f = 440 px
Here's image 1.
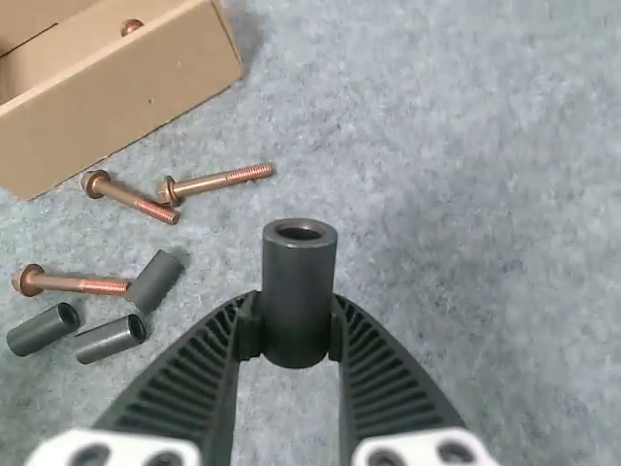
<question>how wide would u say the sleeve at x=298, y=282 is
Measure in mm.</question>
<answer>Approx. 20 millimetres</answer>
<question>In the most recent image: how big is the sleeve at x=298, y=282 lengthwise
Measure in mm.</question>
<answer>Approx. 43 millimetres</answer>
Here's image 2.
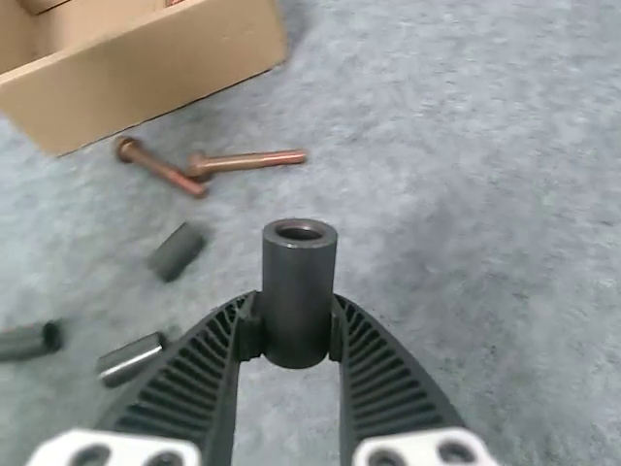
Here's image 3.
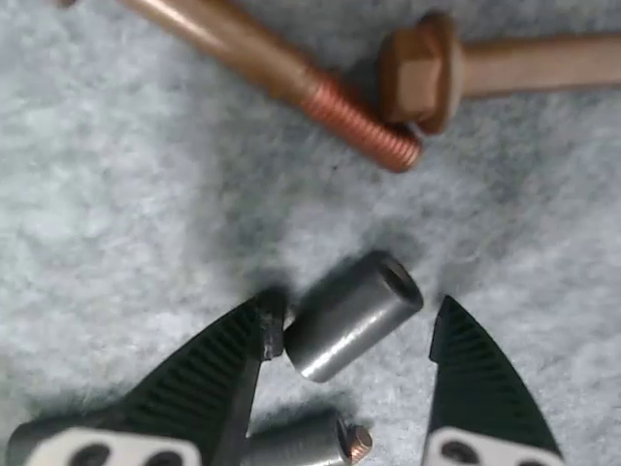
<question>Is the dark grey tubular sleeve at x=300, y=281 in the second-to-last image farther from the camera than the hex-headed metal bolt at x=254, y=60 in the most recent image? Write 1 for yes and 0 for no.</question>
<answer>1</answer>
